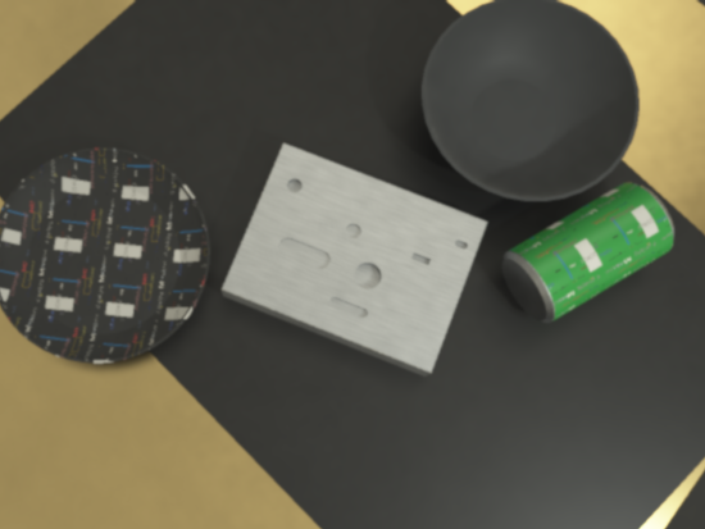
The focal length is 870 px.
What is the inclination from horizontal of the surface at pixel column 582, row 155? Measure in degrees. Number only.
46
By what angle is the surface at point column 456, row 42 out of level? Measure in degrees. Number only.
60
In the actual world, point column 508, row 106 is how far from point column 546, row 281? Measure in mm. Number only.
179
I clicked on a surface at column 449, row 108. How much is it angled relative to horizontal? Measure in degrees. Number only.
40
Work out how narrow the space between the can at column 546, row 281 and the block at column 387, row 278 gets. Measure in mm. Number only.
22
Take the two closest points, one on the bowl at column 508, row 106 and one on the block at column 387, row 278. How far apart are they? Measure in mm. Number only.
24
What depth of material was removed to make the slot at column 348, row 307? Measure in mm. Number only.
4
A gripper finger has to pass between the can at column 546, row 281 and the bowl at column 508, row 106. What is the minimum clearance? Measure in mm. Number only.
14
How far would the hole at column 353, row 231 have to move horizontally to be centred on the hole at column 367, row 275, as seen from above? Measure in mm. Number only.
39
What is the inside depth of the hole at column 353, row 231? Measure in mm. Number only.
4
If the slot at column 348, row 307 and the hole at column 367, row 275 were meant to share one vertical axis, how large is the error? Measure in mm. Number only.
31
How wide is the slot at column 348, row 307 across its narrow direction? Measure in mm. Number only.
8
